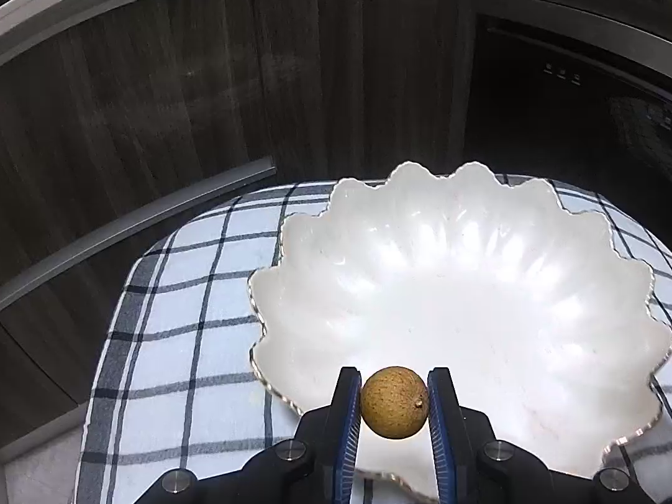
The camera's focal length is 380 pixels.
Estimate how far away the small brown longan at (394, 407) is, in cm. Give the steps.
True size ≈ 2.1 cm
Endpoints: (394, 366), (394, 439)
Size in pixels = 439 - 366 = 73 px
Distance = focal length × true size / size in pixels = 380 × 2.1 / 73 = 10.9 cm
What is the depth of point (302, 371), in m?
0.23
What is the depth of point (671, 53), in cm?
32.9
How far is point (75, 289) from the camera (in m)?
0.48
